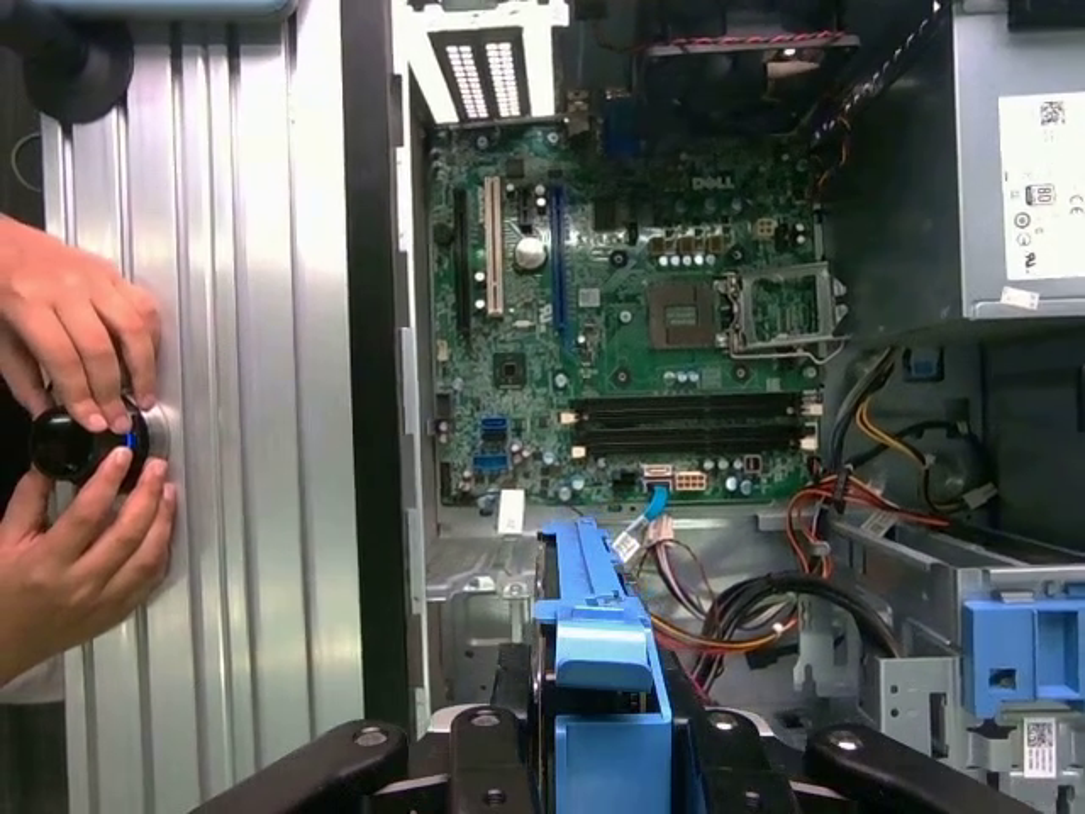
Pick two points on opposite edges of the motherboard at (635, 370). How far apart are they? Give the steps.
True span ~ 21.2 cm
Endpoints: (631, 160), (638, 494)
Span in the image = sqrt((638 - 631)**2 + (494 - 160)**2) = 334 px
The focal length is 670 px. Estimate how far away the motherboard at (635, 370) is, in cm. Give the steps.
Depth = focal length * true span / span in the image = 670 * 21.2 / 334 = 42.5 cm
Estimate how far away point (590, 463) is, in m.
0.425
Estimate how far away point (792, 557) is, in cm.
43.2
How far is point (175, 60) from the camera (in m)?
0.449
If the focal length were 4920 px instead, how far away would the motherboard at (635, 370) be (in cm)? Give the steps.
Depth = focal length * true span / span in the image = 4920 * 21.2 / 334 = 312.3 cm
